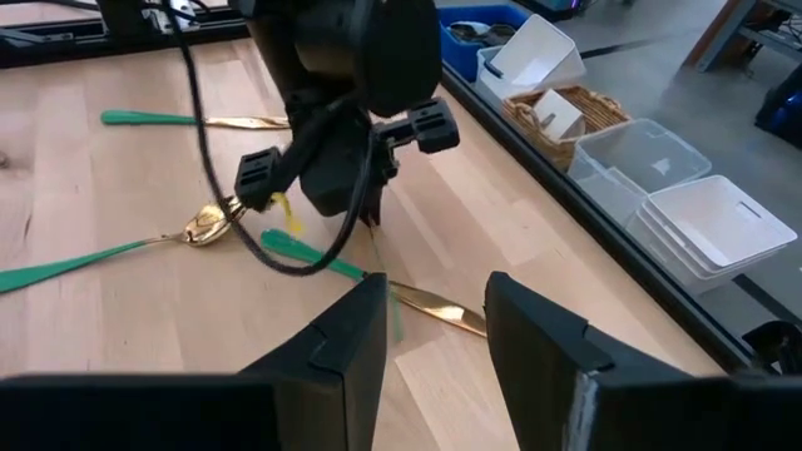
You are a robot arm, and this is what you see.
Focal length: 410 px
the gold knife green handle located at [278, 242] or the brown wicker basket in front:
The gold knife green handle
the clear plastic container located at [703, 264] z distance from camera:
49.4 inches
